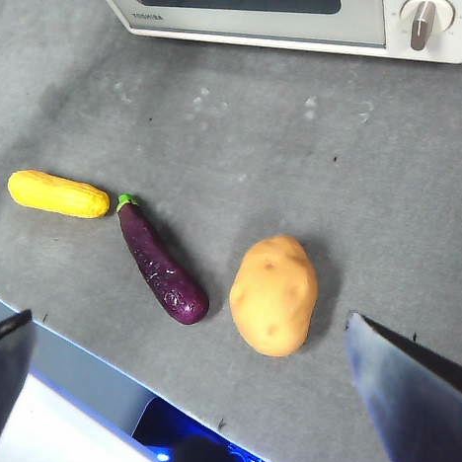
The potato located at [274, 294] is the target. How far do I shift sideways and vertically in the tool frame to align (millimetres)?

It's 60mm right and 84mm down in the gripper's frame.

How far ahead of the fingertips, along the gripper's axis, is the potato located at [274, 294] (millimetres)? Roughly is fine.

Looks like 170mm.

